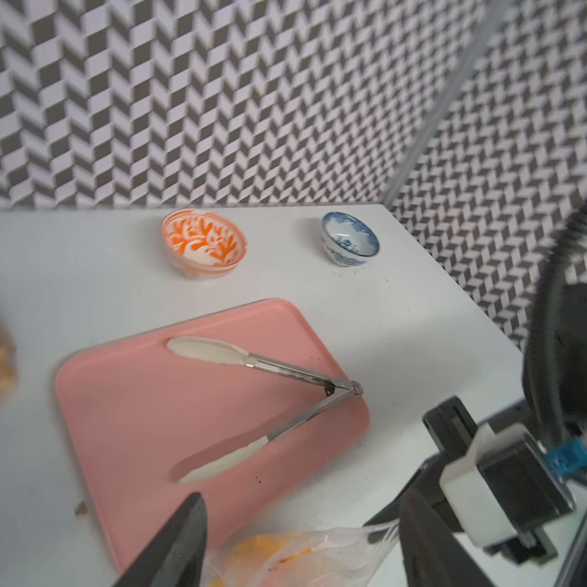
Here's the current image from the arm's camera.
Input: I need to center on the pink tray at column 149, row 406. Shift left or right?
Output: left
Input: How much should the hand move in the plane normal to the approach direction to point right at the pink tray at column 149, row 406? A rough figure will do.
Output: left: 6 in, then down: 6 in
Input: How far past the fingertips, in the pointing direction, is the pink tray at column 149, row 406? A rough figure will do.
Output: 8 in
